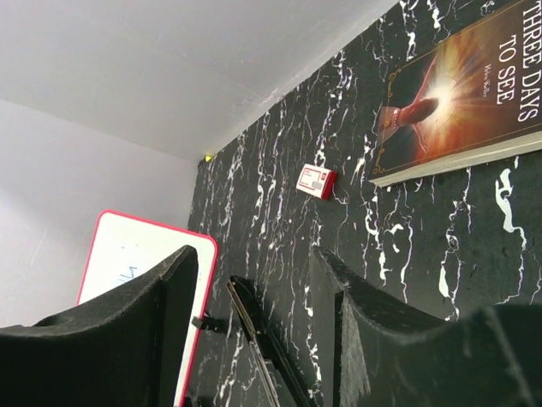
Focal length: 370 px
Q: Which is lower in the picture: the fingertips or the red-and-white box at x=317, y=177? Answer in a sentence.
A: The fingertips are lower in the picture.
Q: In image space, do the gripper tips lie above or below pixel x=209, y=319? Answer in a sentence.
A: The gripper tips appear above pixel x=209, y=319 in the frame.
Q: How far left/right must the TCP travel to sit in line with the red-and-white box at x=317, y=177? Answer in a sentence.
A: To line the gripper up with the red-and-white box, it needs to move 74 mm to the right.
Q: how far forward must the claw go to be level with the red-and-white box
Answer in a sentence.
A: The along-axis distance from the fingertips to the red-and-white box works out to 276 mm.
